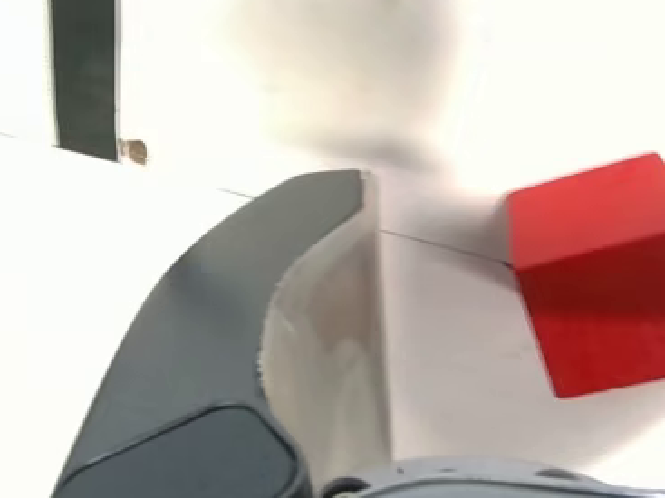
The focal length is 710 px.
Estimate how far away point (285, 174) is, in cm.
19.8
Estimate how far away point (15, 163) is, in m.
0.21
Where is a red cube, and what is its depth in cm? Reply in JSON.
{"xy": [615, 272], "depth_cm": 15.4}
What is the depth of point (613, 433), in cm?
22.9
